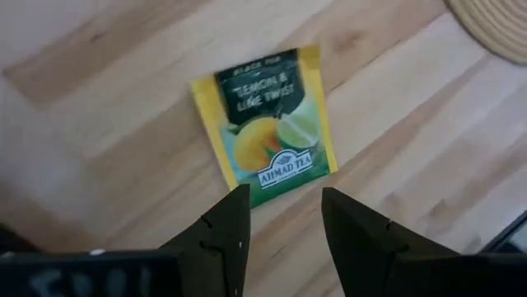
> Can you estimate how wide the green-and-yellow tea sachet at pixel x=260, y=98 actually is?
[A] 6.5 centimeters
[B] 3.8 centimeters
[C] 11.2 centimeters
A
